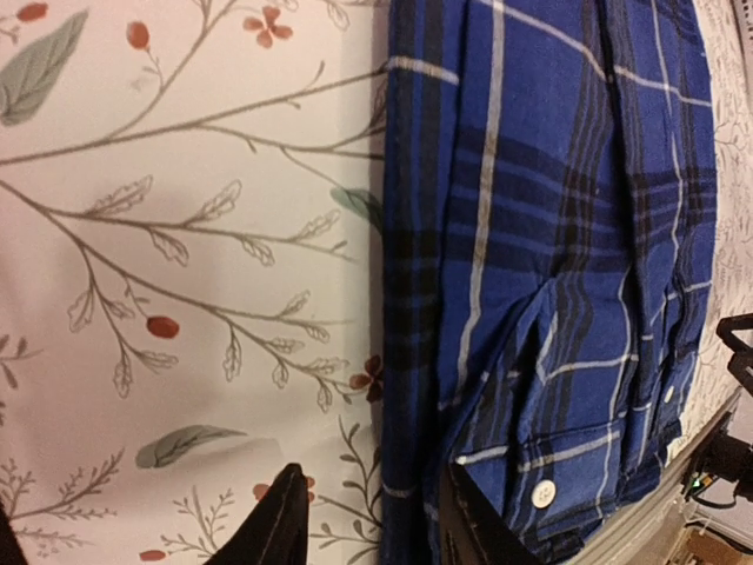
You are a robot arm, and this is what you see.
If objects in the photo were listed from top to bottom, which of the white button at [545, 491] or the plaid at [550, 179] would come earlier?
A) the white button
B) the plaid
Answer: B)
If the white button at [545, 491] were pushed to the right in the image, would it end up nearer the photo's centre?
A) no
B) yes
Answer: A)
Would the white button at [545, 491] have to move leftward in the picture to reach its centre?
A) no
B) yes
Answer: B)
If the photo were rotated a quarter turn clockwise, would the plaid at [550, 179] end up nearer the top or bottom?
A) top
B) bottom
Answer: B)
